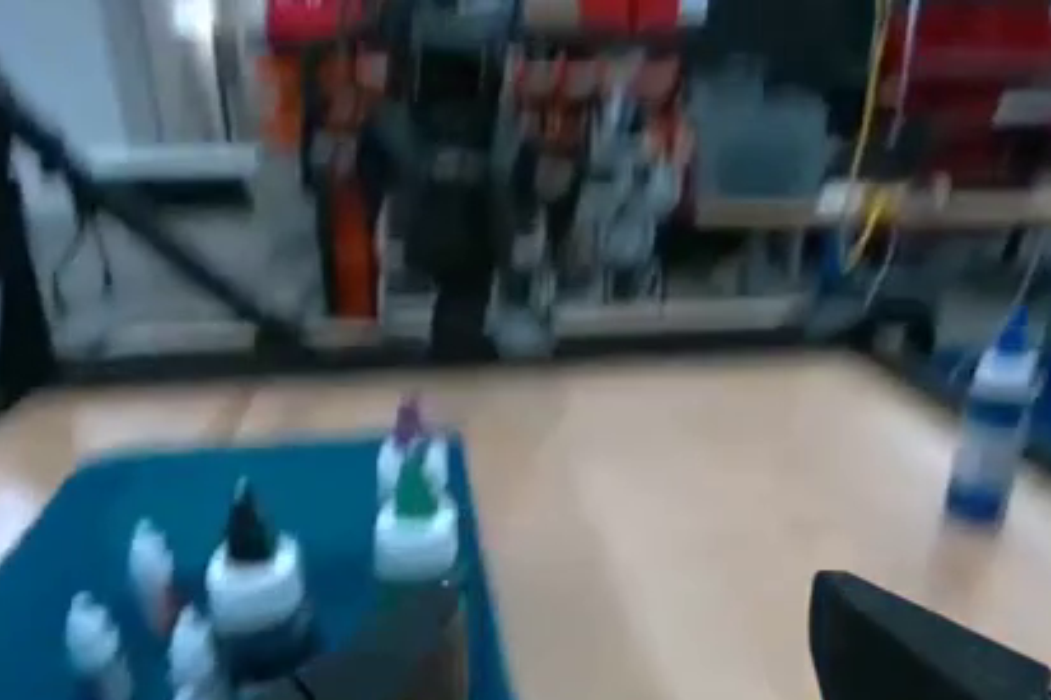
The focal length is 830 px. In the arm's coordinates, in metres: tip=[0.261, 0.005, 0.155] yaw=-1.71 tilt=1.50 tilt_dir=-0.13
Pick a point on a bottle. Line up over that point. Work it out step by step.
Bottle: pixel (1003, 390)
Going straight down, the gripper lands: below the picture
Error right in the picture: about 0.227 m
Error up in the picture: about 0.333 m
Picture right, in the arm's axes = (cos(yaw), sin(yaw)) = (cos(-1.71), sin(-1.71)) = (-0.139, -0.990)
Picture up, in the arm's axes = (-sin(yaw), cos(yaw)) = (0.990, -0.139)
Move = error right * picture right + error up * picture up = 0.227 * (-0.139, -0.990) + 0.333 * (0.990, -0.139) = (0.298, -0.271) m
Target = tip + move = (0.261, 0.005) + (0.298, -0.271) = (0.559, -0.266) m
Length of the move = sqrt(0.298^2 + (-0.271)^2) = 0.403 m
Lined up before the move (within 0.02 m)? 0.403 >= 0.02, so no
